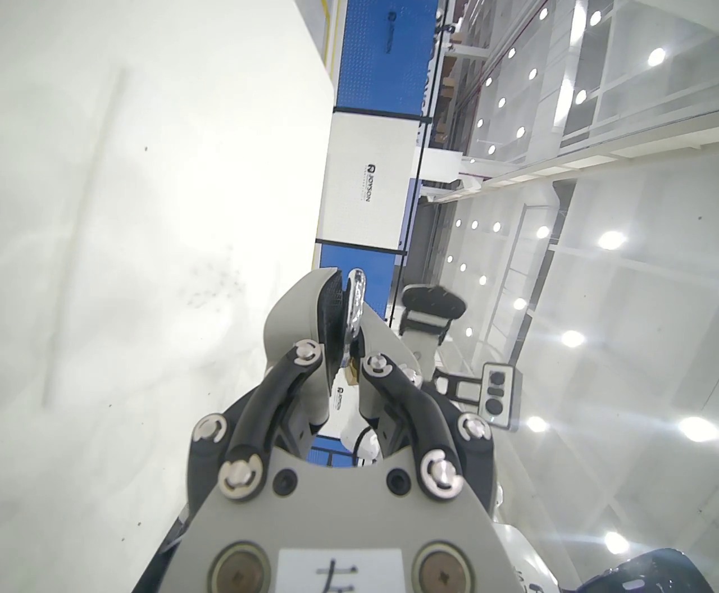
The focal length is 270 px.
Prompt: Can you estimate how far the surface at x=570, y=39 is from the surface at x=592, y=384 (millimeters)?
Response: 9918mm

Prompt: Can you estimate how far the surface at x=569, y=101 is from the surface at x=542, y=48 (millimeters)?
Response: 2296mm

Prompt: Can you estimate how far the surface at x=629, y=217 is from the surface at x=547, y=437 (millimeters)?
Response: 6354mm

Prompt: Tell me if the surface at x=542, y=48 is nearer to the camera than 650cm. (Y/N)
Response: N

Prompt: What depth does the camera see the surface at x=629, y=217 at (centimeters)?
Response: 636.7cm

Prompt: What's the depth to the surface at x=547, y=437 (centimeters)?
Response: 741.2cm

